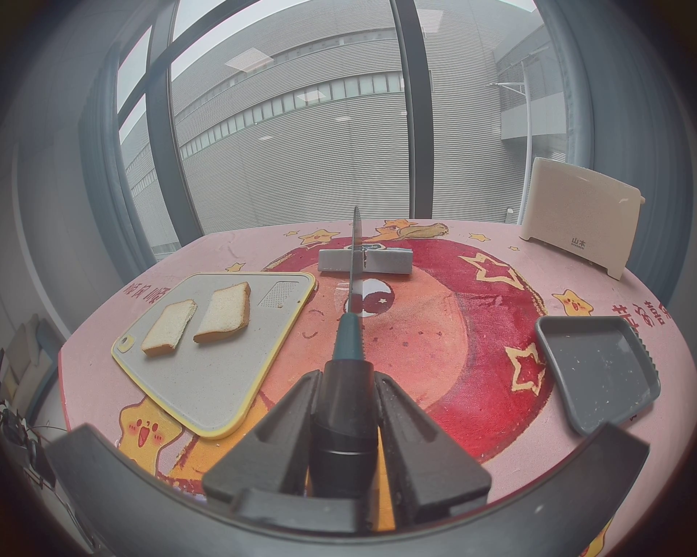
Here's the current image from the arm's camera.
**Question:** Quick one: depth of point <197, 311>?
**Answer:** It's roughly 7.7 in from the lens.

**Question:** Which one is more in the foreground, point <208, 220> or point <214, 281>?
**Answer:** Should be point <214, 281>.

**Question:** How much distance separates the camera from point <326, 407>?
**Answer:** 2.5 in or so.

**Question:** Along the viewing direction, how far away is point <250, 213>?
**Answer:** 37.2 in or so.

**Question:** How far back from the lens is point <300, 264>?
**Answer:** 11.1 in, roughly.

